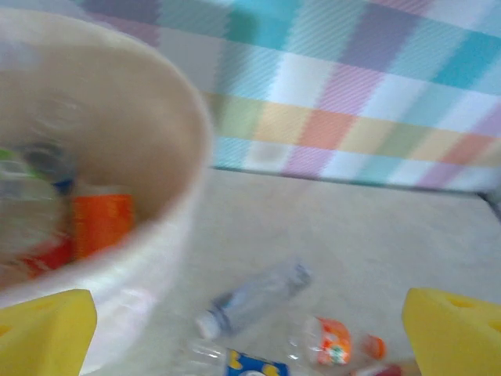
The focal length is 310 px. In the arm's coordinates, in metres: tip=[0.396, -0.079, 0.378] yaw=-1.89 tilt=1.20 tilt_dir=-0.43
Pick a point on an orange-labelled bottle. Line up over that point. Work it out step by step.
Orange-labelled bottle: pixel (102, 223)
Going straight down, the gripper lands: below the picture
Offset right in the picture ≈ -0.096 m
Offset up in the picture ≈ 0.144 m
Picture right, in the arm's axes = (cos(yaw), sin(yaw)) = (cos(-1.89), sin(-1.89)) = (-0.314, -0.949)
Picture up, in the arm's axes = (-sin(yaw), cos(yaw)) = (0.949, -0.314)
Move = offset right * picture right + offset up * picture up = -0.096 * (-0.314, -0.949) + 0.144 * (0.949, -0.314) = (0.167, 0.046) m
New position = tip + move = (0.396, -0.079) + (0.167, 0.046) = (0.563, -0.033) m
Distance to move = sqrt(0.167^2 + 0.046^2) = 0.173 m
Lined up to begin with (within 0.02 m)? 0.173 >= 0.02, so no
